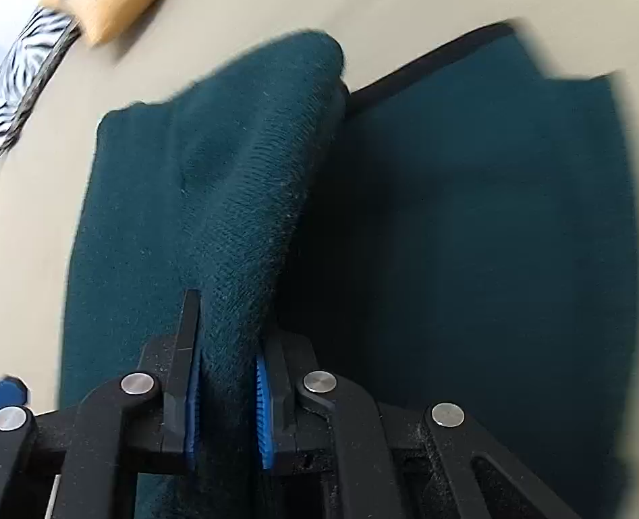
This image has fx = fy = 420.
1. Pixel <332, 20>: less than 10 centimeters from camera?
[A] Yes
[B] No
B
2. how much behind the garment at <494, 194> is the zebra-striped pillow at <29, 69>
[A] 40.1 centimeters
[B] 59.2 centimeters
A
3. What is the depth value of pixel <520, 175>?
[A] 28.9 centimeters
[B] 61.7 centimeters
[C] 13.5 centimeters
C
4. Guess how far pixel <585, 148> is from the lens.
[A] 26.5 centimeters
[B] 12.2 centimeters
B
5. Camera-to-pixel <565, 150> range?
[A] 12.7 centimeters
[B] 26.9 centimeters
A
